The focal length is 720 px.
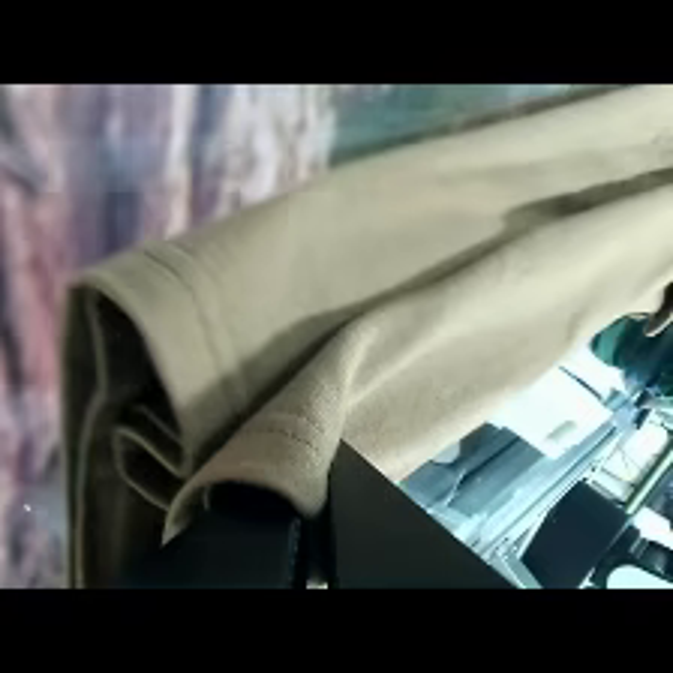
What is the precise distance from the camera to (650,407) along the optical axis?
98.3cm

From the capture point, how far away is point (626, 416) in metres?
0.95

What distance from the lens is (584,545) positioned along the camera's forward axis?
79.6 centimetres

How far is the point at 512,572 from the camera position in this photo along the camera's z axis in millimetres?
684

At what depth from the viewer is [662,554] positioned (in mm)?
821

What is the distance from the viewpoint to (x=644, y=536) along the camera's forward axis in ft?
2.69

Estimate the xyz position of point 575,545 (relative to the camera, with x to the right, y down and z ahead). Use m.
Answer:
(0.291, 0.220, 0.802)

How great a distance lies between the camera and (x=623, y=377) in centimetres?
85.2

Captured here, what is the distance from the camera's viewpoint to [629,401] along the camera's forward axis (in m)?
0.92

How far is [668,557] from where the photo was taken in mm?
821
